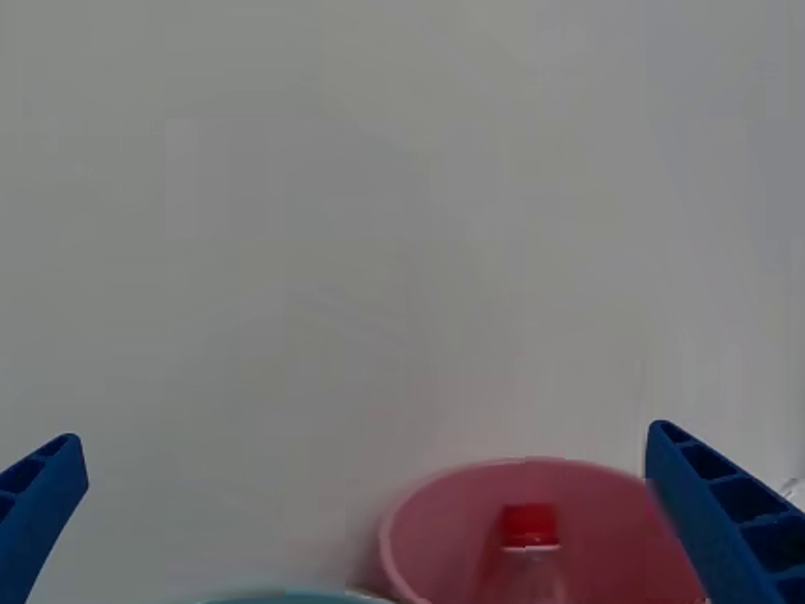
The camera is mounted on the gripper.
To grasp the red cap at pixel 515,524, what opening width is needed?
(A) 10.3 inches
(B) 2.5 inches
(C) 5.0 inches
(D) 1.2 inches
(D)
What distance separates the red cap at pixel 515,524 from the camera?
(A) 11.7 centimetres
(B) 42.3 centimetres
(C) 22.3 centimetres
(B)
